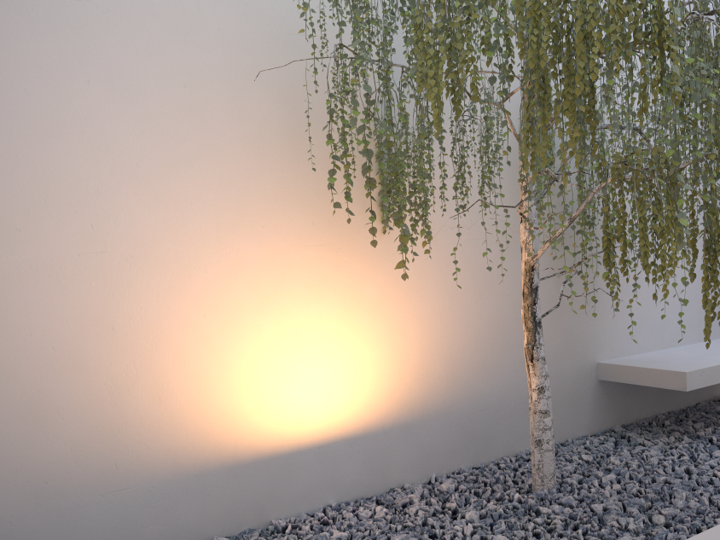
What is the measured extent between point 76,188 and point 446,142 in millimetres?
1519

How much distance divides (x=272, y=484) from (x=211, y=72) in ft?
5.50

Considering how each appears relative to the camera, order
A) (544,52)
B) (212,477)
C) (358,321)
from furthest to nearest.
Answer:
(358,321) → (212,477) → (544,52)

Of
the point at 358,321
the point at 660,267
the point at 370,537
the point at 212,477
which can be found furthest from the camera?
the point at 358,321

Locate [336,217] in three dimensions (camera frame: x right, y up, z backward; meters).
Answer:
(-0.10, 0.23, -3.35)

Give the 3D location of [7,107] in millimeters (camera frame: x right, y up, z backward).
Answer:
(-1124, 526, -2913)

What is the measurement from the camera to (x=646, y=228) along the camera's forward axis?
2264 millimetres

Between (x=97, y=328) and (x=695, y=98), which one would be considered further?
(x=97, y=328)

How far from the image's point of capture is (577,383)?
12.8ft

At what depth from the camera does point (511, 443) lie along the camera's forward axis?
370 centimetres

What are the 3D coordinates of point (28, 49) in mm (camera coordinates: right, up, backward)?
(-1071, 729, -2942)

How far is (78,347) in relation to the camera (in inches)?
117

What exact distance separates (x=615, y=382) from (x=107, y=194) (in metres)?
2.70

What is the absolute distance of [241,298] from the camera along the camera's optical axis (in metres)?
3.19

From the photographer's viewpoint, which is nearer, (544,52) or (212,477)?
(544,52)

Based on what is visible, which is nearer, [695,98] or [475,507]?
[695,98]

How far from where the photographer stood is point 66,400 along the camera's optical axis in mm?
2946

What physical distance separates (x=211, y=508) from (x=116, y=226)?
114cm

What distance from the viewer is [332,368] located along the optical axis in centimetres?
333

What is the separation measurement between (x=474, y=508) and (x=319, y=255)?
1288mm

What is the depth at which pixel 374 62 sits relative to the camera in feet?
9.99

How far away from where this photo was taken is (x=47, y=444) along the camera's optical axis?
2920mm

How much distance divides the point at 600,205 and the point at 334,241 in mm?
1597
